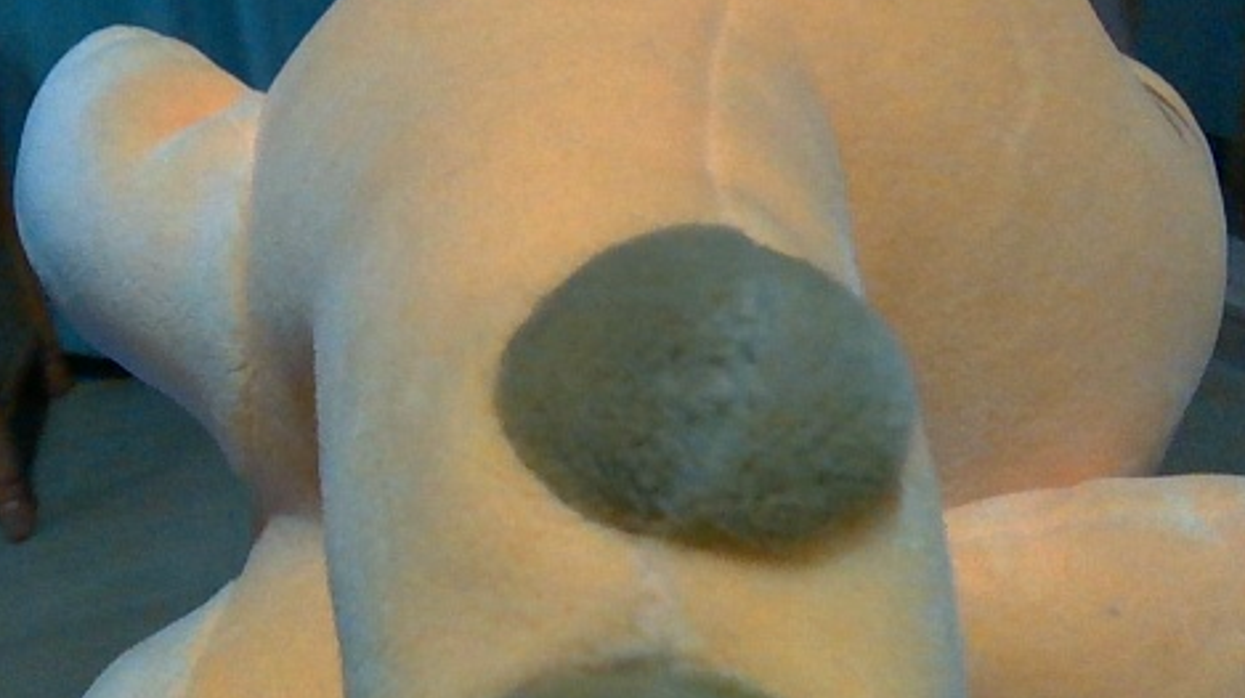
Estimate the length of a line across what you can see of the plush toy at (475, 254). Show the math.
Actual size ≈ 14.6 cm
Endpoints: (33, 254), (1219, 254)
Size in pixels = 1219 - 33 = 1186 px
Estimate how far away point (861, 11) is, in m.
0.105
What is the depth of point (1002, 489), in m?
0.111
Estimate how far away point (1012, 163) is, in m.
0.107
